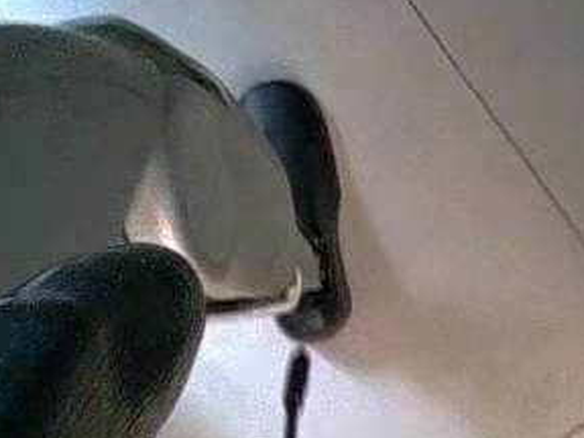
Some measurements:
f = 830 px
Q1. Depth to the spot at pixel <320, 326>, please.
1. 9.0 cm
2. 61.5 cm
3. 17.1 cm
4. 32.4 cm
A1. 2. 61.5 cm

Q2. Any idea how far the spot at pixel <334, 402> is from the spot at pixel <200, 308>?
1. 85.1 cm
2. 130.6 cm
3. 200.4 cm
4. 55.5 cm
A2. 4. 55.5 cm

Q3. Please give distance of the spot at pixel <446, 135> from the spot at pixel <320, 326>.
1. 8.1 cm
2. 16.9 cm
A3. 2. 16.9 cm

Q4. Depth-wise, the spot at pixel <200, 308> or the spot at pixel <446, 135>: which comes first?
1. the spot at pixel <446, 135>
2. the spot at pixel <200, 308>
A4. 2. the spot at pixel <200, 308>

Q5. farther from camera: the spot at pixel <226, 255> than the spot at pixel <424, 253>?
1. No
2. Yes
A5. 1. No

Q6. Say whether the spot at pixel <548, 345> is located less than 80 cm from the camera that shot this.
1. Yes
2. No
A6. 1. Yes

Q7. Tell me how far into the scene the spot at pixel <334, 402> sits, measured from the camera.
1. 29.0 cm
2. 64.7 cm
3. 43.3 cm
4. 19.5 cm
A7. 2. 64.7 cm

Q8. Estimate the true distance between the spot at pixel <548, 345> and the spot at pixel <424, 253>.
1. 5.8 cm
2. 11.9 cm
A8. 2. 11.9 cm

